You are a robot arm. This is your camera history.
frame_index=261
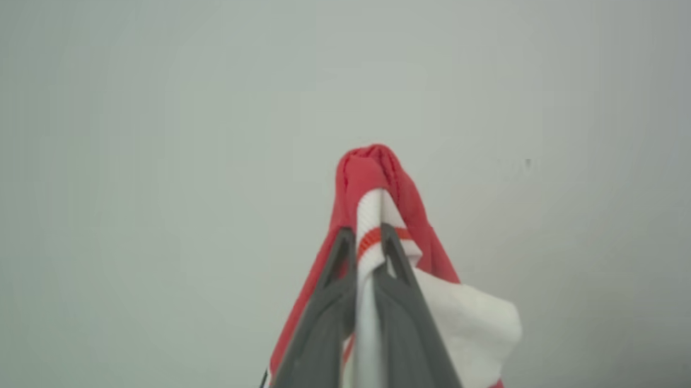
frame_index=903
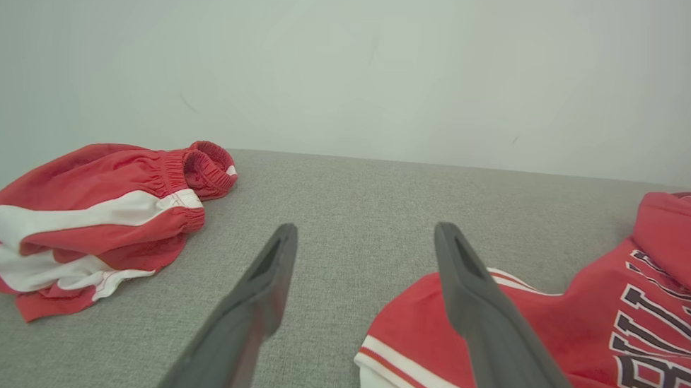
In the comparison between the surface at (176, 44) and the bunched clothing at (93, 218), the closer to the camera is the bunched clothing at (93, 218).
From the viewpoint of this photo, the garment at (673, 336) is 0.190 m away.
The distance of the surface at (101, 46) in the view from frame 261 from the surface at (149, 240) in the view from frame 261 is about 0.213 m.
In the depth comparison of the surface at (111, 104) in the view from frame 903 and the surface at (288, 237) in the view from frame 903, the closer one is the surface at (288, 237) in the view from frame 903.
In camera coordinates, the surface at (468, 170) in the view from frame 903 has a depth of 0.440 m.
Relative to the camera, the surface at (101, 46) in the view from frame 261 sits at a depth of 0.375 m.
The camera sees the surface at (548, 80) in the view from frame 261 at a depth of 0.339 m.
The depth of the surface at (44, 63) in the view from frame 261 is 0.384 m.
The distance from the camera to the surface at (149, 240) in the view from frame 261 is 0.395 m.
